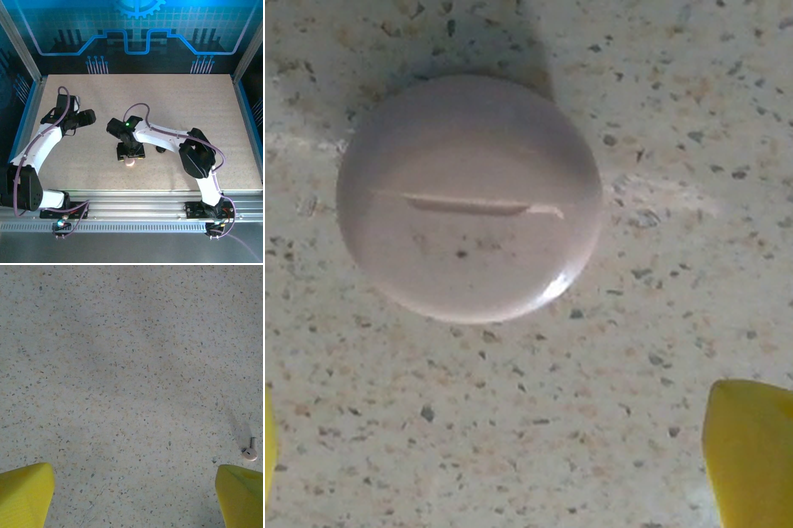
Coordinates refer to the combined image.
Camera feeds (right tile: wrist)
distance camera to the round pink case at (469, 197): 12 cm
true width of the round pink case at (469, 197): 5 cm
